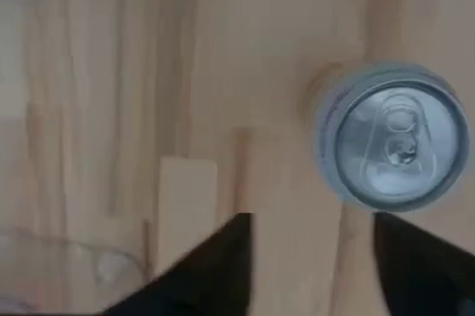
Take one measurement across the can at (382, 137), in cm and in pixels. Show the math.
Physical span ≈ 6.0 cm
Edges: (313, 142), (468, 131)
Span in pixels = sqrt((468 - 313)^2 + (142 - 131)^2) = 155 px
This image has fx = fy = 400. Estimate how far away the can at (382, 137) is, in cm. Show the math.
Distance = focal length * physical span / span in pixels = 400 * 6.0 / 155 = 15.5 cm
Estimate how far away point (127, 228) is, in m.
0.30
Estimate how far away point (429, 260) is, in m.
0.07
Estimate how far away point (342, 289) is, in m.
0.31
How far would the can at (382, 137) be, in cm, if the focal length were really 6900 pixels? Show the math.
Distance = focal length * physical span / span in pixels = 6900 * 6.0 / 155 = 267.1 cm
